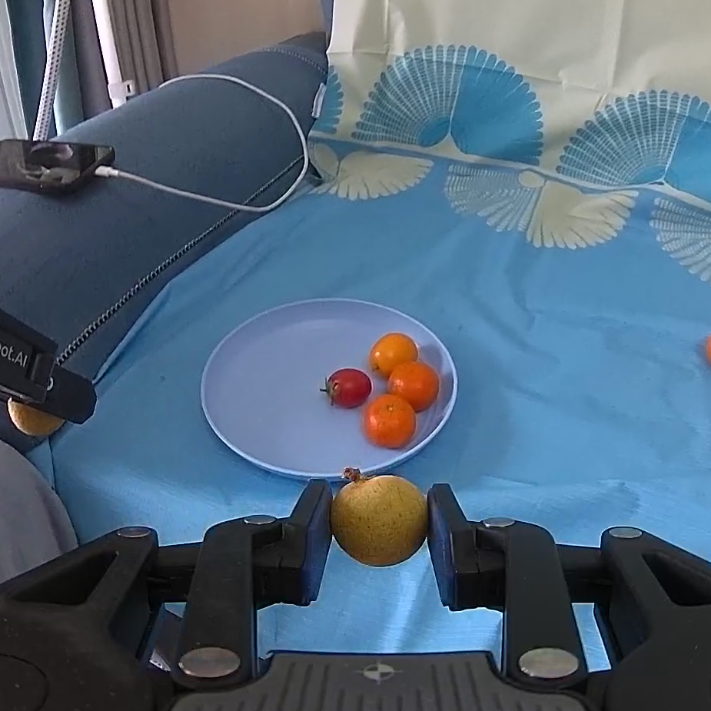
(1) Suppose the image is mirrored top-to-bottom; is the phone then positioned lower in it than the orange at 388,420?
a) yes
b) no
Solution: a) yes
(2) Imagine a barrier running down the right edge of the frame. Which would be nearer to it sideways, the orange at 388,420 or the phone?
a) the orange
b) the phone
Solution: a) the orange
(3) A person stands opposite the camera, facing it. Is 'reach left from the phone' the right advice for getting the orange at 388,420?
a) no
b) yes
Solution: b) yes
